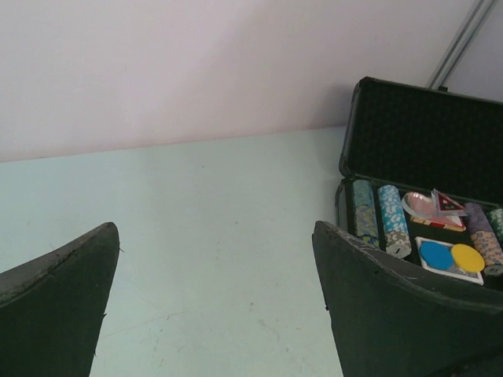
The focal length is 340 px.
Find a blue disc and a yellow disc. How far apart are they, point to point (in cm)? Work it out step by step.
Blue disc: at (435, 253), depth ≈ 54.2 cm
Yellow disc: at (468, 258), depth ≈ 53.9 cm
Difference across the image ≈ 5.1 cm
Depth difference = 54.2 - 53.9 = 0.3 cm
Straight-line distance = sqrt(difference across the image^2 + depth difference^2) = sqrt(5.1^2 + 0.3^2) = 5.1 cm
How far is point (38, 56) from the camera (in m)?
0.561
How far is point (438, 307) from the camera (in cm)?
6.4
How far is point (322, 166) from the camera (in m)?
0.760
